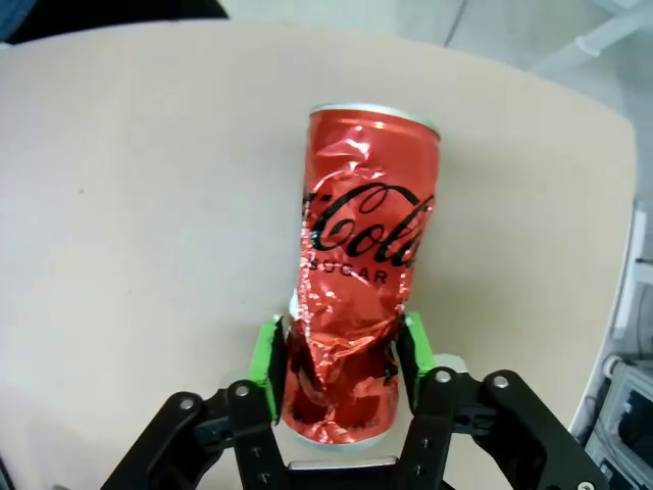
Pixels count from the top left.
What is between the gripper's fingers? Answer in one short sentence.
A red soda can is between the gripper's fingers.
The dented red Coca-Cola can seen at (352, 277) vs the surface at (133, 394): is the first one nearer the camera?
Yes
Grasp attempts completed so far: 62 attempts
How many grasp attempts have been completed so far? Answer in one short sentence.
So far, 62 grasp attempts have been completed.
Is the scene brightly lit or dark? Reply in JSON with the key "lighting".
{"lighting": "brightly lit"}
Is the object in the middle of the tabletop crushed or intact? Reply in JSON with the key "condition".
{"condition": "crushed"}
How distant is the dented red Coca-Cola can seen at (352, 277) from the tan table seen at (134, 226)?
About 110 millimeters
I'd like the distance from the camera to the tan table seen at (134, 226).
About 163 millimeters
